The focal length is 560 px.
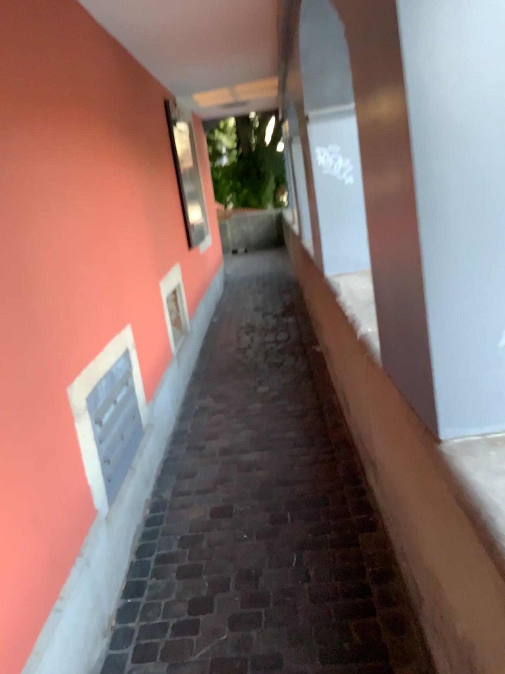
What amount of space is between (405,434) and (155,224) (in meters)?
2.50

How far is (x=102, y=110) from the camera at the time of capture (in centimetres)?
268

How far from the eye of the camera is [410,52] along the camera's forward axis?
1.02m

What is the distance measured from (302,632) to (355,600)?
20cm

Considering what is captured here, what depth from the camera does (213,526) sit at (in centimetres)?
226

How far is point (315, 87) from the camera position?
2928 mm

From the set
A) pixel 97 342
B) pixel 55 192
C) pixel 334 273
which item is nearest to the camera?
pixel 55 192

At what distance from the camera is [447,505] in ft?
3.74

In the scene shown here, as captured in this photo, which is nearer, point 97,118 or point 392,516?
point 392,516

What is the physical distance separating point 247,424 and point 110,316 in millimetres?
1123

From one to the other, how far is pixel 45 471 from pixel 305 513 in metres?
1.11

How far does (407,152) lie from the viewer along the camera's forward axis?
44.1 inches

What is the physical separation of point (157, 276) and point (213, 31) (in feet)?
4.94

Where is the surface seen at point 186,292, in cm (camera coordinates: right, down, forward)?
(-54, -31, 472)

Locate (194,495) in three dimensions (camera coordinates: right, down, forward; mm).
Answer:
(-251, 733, 2508)

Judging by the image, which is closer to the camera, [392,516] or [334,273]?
[392,516]

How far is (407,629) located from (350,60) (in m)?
1.60

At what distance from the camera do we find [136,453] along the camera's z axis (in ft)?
8.36

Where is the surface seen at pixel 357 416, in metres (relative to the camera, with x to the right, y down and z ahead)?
(0.51, 0.42, 2.72)

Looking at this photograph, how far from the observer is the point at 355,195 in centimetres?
327

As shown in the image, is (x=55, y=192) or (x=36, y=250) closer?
(x=36, y=250)

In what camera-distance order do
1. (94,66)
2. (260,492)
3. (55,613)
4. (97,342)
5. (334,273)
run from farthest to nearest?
1. (334,273)
2. (94,66)
3. (260,492)
4. (97,342)
5. (55,613)

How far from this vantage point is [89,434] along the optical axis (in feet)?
6.37
